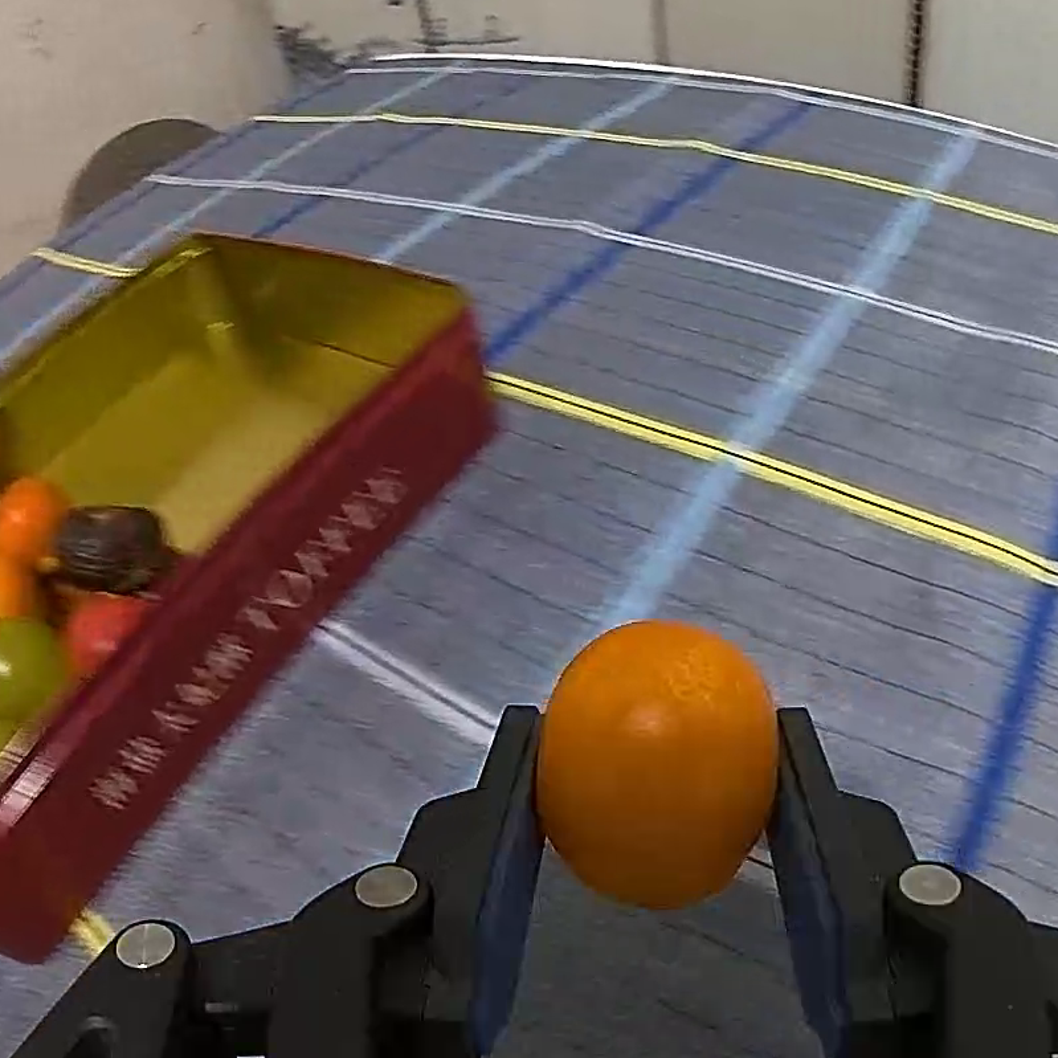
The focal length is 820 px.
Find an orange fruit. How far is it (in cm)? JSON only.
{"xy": [654, 779], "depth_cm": 9.6}
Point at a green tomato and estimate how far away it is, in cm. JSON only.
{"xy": [13, 660], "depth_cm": 17.3}
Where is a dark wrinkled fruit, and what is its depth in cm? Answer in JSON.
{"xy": [102, 546], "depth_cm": 20.7}
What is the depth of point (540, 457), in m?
0.254
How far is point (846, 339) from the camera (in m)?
0.285
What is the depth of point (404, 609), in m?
0.217
